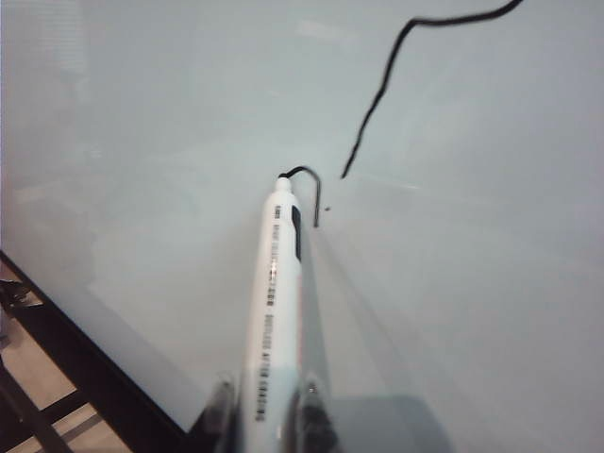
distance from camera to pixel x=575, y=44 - 11.0 centimeters
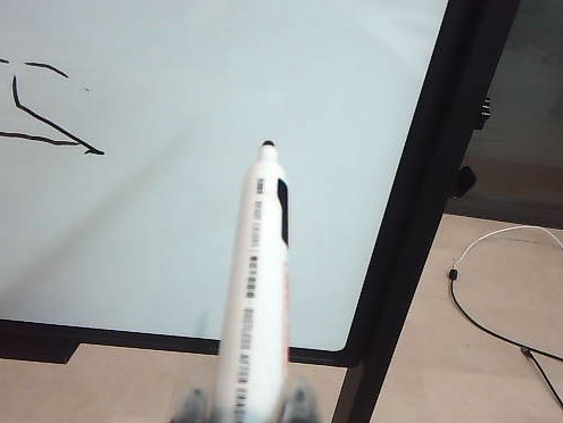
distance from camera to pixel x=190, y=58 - 31.4 centimeters
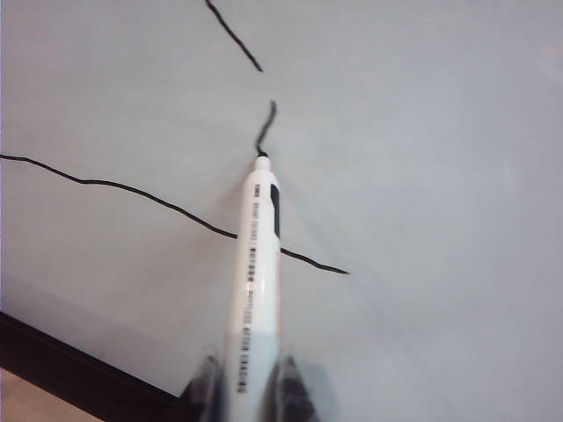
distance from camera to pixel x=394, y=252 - 18.2 centimeters
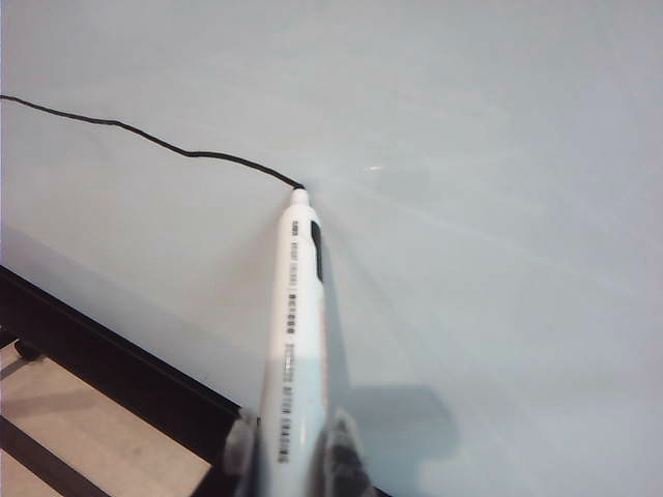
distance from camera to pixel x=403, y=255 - 17.1 centimeters
